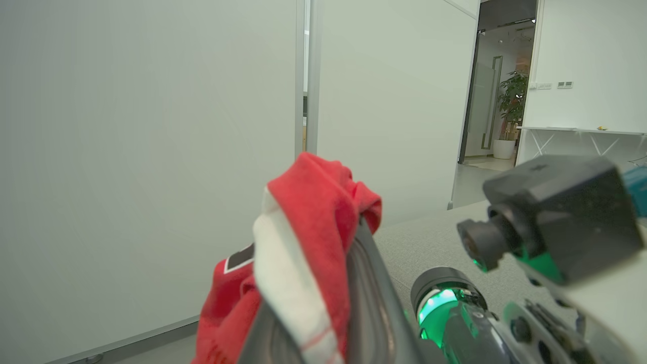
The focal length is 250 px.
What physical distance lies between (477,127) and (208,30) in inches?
180.85

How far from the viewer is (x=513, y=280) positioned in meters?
0.471

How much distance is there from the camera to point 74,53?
0.475 meters

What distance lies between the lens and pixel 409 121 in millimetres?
1097

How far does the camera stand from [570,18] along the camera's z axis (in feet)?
8.306

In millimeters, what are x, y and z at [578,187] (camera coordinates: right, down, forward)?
(70, 4, 65)

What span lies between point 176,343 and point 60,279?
1.149 feet

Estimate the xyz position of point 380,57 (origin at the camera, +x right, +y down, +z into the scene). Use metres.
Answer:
(0.220, -0.443, 0.939)

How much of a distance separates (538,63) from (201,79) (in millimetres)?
3841

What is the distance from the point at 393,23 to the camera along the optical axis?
0.941 m

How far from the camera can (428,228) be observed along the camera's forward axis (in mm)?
703

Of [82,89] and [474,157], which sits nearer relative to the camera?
[82,89]

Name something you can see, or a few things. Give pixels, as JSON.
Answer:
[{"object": "striped clothing", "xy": [303, 238]}]

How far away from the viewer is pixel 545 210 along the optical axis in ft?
0.217

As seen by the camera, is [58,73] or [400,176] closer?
[58,73]

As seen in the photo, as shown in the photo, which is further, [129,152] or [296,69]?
[296,69]

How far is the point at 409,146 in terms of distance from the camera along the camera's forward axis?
1.125 m

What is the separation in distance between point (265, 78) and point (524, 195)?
2.421 feet
